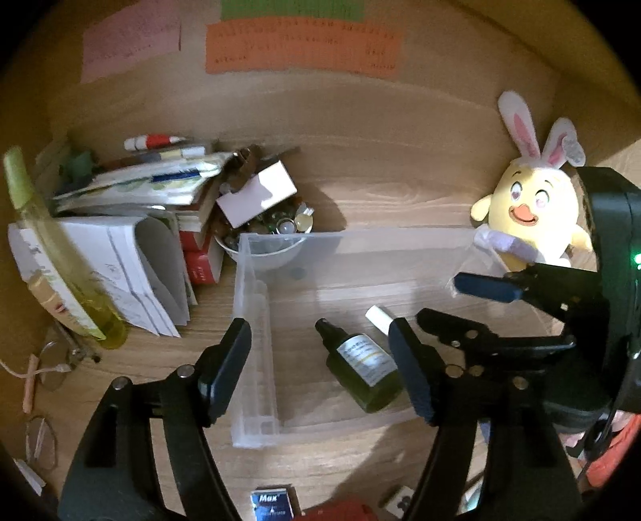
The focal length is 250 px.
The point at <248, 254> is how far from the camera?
around 19.8 centimeters
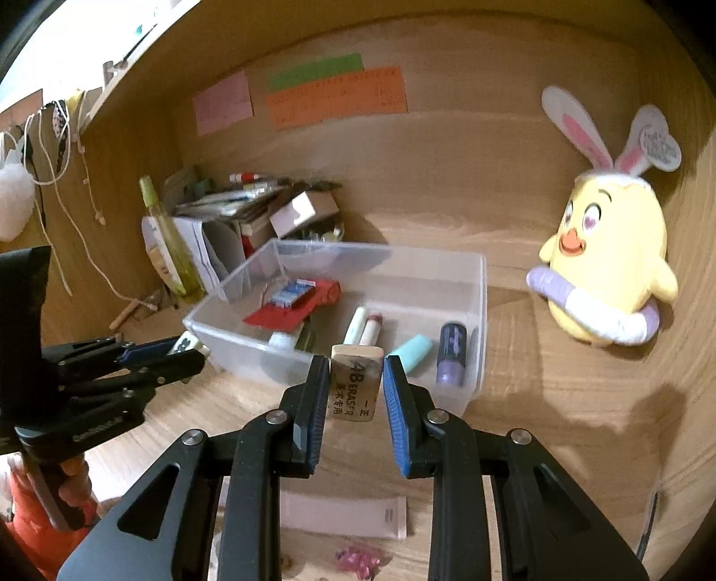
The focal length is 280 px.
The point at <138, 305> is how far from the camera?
around 42.1 centimeters
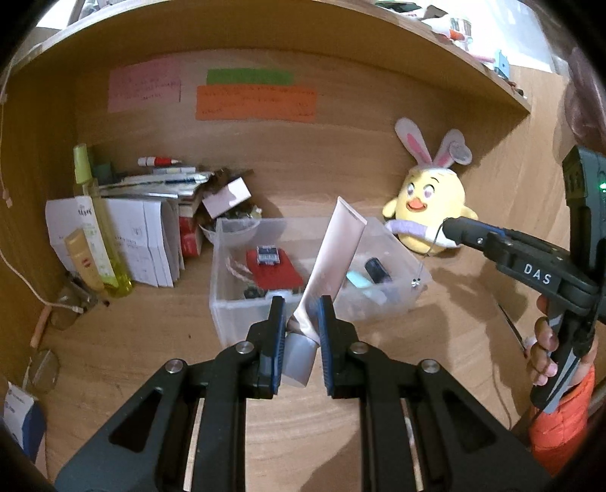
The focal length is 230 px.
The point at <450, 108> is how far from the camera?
around 38.9 centimeters
